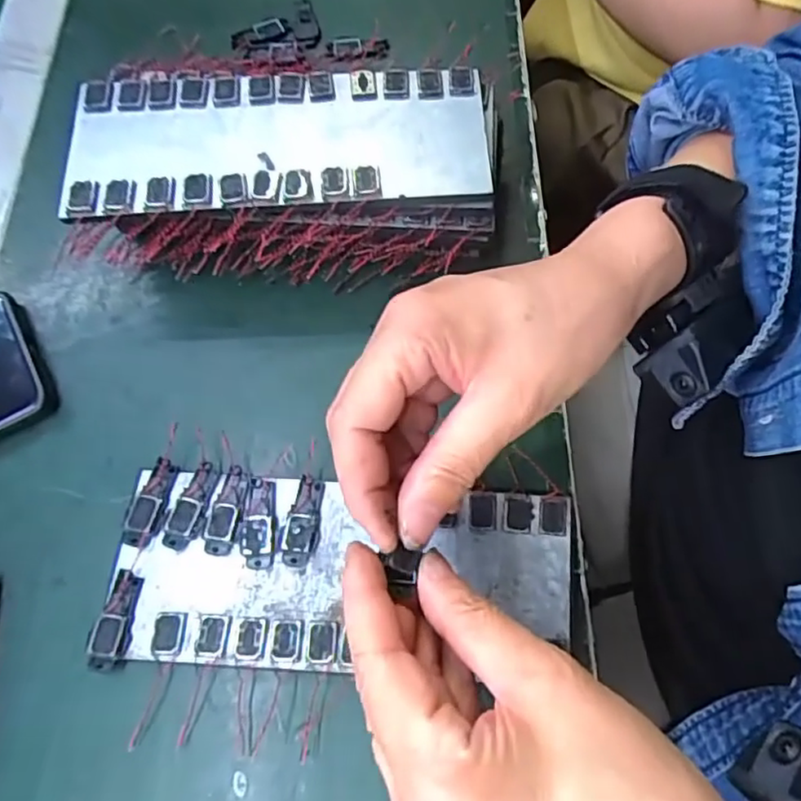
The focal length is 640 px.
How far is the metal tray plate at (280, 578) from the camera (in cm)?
28.7
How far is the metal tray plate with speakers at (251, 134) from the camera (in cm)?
31.4
